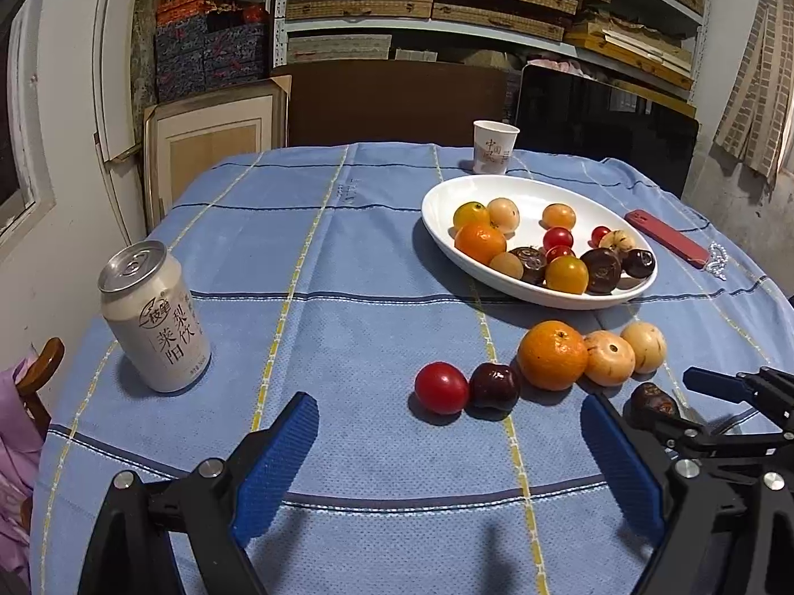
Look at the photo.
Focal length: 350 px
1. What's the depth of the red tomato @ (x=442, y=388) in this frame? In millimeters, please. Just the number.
196
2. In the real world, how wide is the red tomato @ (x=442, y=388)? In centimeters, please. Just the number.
3.4
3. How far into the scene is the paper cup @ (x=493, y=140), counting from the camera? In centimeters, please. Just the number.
47.9
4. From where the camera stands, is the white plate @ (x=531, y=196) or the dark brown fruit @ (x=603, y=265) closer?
dark brown fruit
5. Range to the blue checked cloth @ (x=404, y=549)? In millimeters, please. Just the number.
142
